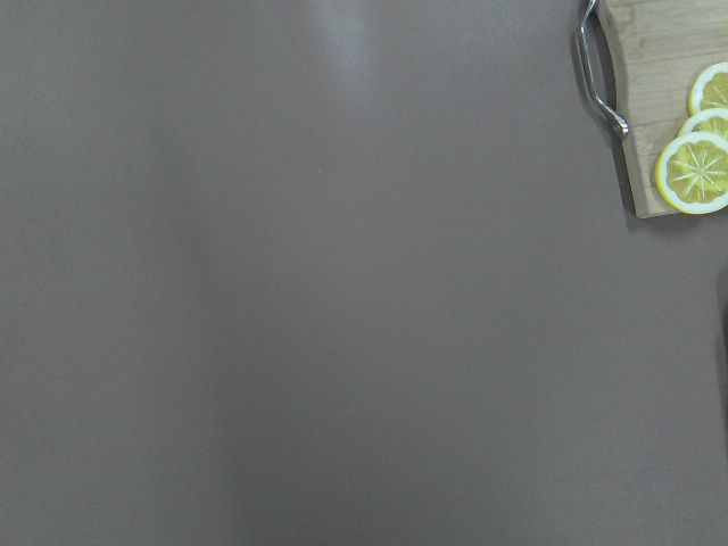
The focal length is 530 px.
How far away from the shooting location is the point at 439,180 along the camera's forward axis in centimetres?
38.7

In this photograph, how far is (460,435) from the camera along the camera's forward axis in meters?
0.377

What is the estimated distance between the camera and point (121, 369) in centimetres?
37.2

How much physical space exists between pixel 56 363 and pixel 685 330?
0.451 metres

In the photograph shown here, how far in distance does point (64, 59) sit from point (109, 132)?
64mm

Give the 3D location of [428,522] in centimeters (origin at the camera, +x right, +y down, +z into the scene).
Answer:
(4.5, 17.4, 37.3)

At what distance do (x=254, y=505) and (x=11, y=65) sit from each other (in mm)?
361

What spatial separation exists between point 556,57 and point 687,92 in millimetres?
95

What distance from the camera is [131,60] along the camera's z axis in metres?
0.385

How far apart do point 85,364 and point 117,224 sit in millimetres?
101

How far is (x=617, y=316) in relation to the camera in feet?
1.262

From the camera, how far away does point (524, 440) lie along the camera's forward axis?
0.378 metres

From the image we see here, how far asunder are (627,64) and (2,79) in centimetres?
45.0

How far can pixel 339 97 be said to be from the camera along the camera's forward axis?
15.27 inches

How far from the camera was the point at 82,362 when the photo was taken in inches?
14.62

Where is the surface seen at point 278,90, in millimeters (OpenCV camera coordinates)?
(-63, -136, 387)

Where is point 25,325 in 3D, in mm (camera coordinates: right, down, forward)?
(-239, 35, 372)

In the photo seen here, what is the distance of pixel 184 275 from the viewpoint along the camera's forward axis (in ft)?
1.237
